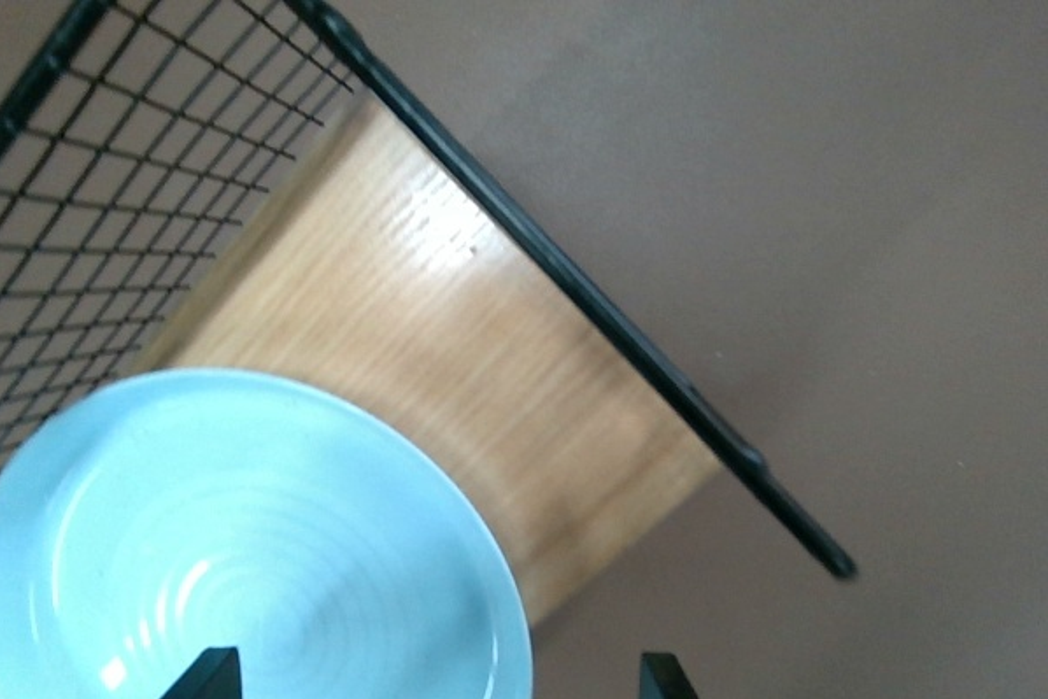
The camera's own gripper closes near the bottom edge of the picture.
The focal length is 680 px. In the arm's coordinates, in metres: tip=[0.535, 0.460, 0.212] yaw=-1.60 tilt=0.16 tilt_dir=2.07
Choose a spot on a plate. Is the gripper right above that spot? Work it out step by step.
Plate: at (190, 512)
Where the gripper would land: (476, 585)
Error right in the picture ≈ -0.096 m
Error up in the picture ≈ 0.019 m
Picture right, in the arm's axes = (cos(yaw), sin(yaw)) = (cos(-1.60), sin(-1.60)) = (-0.029, -1.000)
Picture up, in the arm's axes = (-sin(yaw), cos(yaw)) = (1.000, -0.029)
Move = error right · picture right + error up · picture up = -0.096 · (-0.029, -1.000) + 0.019 · (1.000, -0.029) = (0.022, 0.095) m
New position = tip + move = (0.535, 0.460) + (0.022, 0.095) = (0.557, 0.555) m
Length of the move = √(0.022² + 0.095²) = 0.098 m
Lined up (within 0.02 m)? 0.098 ≥ 0.02, so no
